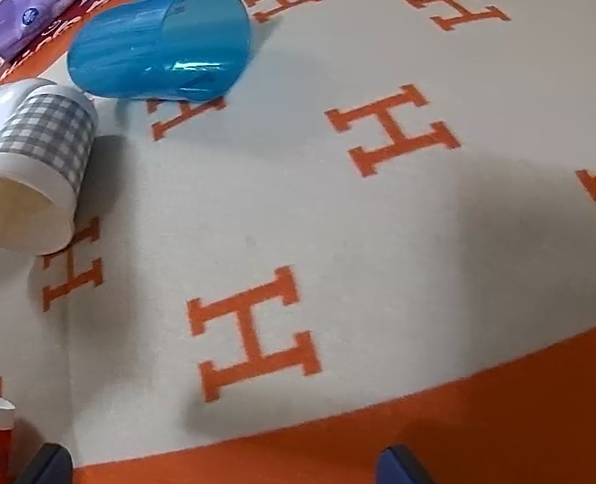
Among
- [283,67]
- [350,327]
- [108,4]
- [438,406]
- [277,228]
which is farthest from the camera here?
[108,4]

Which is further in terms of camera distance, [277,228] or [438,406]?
[277,228]

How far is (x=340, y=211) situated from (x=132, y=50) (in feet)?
0.450

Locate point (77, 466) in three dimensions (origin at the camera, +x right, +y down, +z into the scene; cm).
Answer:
(-9.6, 9.7, 14.4)

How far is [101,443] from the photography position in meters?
0.146

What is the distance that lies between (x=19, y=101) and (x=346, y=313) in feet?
0.804

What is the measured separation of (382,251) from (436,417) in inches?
2.45

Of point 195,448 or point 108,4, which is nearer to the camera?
point 195,448

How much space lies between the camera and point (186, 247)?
0.180 metres

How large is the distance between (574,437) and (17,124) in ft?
0.921

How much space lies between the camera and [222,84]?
0.218 meters

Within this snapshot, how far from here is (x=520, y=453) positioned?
0.351ft

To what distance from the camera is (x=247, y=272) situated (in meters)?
0.165

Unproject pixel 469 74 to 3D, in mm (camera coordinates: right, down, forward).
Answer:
(87, -86, 183)

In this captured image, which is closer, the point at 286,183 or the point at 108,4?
the point at 286,183

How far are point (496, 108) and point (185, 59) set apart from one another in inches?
5.95

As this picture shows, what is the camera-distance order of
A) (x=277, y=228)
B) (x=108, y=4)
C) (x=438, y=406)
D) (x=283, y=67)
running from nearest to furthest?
(x=438, y=406) < (x=277, y=228) < (x=283, y=67) < (x=108, y=4)

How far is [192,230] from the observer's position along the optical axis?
0.600 ft

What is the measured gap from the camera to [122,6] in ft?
0.673

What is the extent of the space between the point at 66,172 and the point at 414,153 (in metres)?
0.164

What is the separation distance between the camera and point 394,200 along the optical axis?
16.1 centimetres

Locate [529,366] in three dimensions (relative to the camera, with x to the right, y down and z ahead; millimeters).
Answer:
(79, 36, 119)

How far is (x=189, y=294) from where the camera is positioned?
168mm
